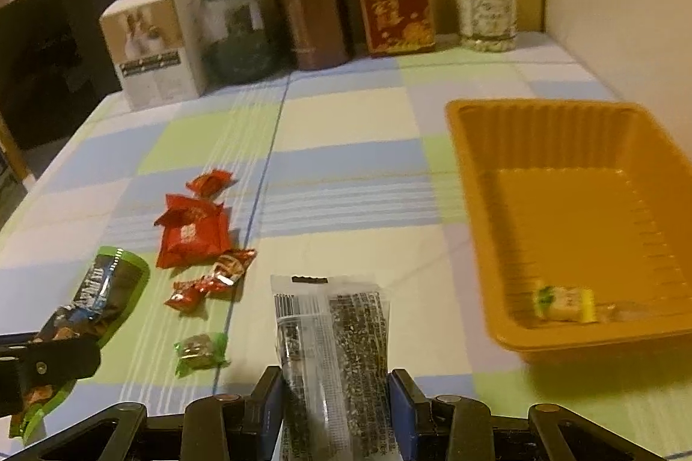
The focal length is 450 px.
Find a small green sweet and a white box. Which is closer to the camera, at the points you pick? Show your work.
Small green sweet: pixel (198, 350), depth ≈ 30.8 cm
White box: pixel (154, 47), depth ≈ 59.8 cm
Comparison: 30.8 < 59.8
Closer: small green sweet
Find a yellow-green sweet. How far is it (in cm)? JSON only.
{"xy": [563, 303], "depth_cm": 27.8}
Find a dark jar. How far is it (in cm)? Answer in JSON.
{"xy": [237, 33], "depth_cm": 61.4}
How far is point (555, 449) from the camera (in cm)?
7.0
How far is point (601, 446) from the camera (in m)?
0.070
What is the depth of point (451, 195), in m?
0.397
